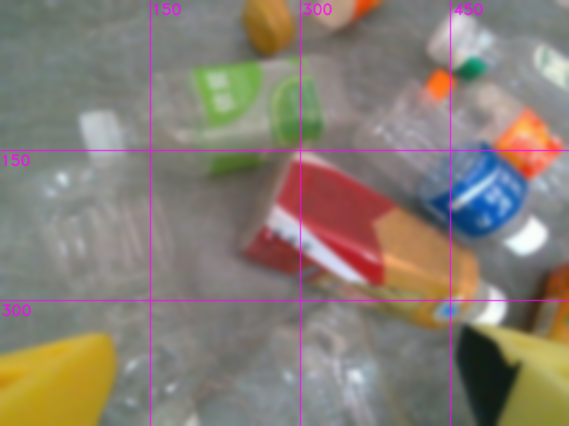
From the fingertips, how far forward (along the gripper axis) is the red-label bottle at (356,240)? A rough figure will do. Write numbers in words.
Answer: ten centimetres
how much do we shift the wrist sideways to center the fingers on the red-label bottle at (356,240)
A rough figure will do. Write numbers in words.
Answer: right by four centimetres
